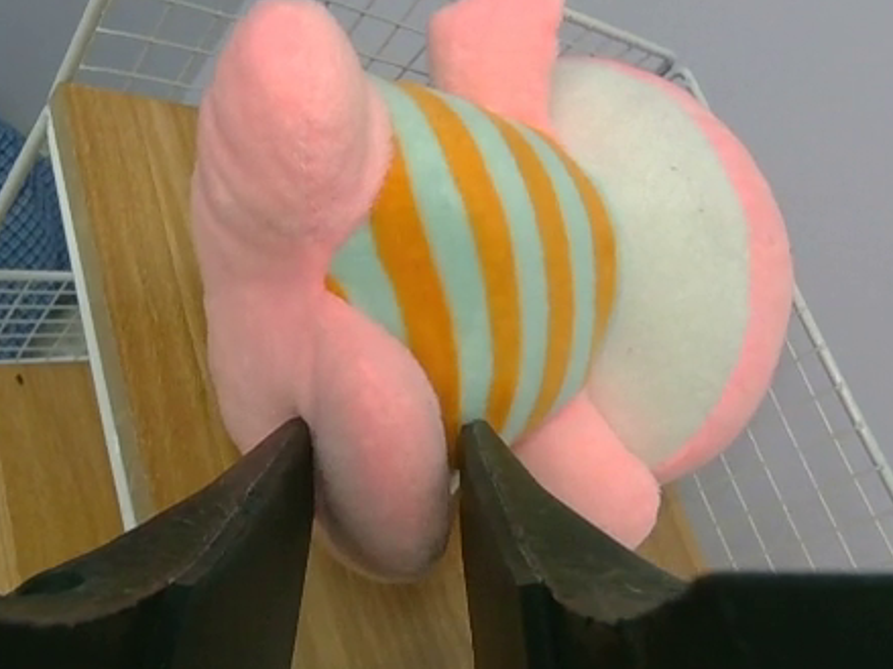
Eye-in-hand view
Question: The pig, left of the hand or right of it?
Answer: I'm going with right.

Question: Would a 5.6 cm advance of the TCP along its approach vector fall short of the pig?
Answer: no

